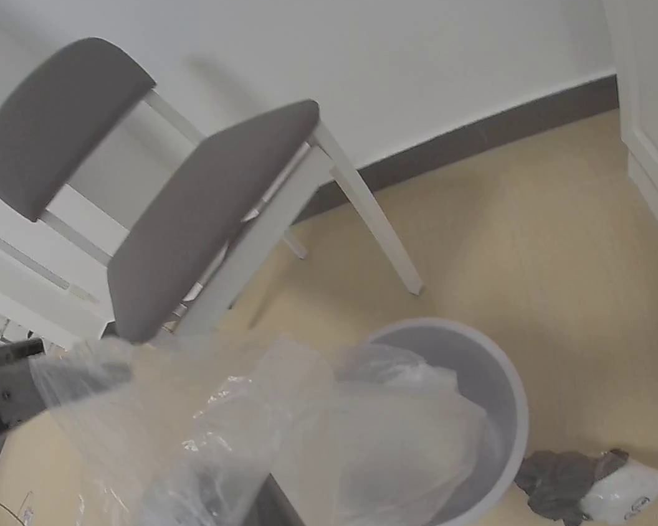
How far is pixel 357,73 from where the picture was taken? Approximately 693 mm
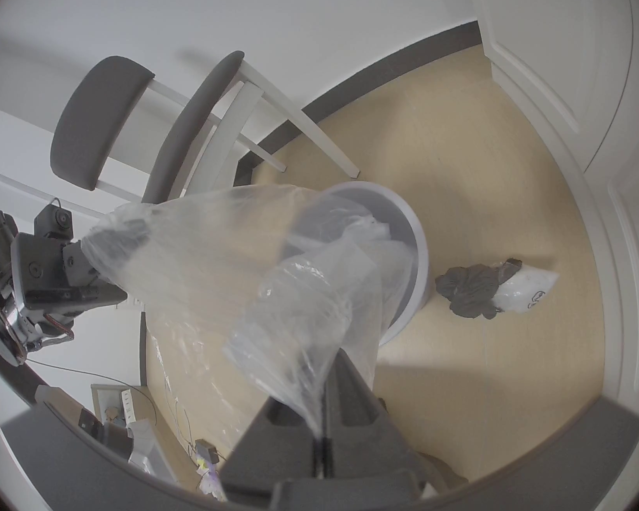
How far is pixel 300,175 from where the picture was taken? Approximately 729 mm
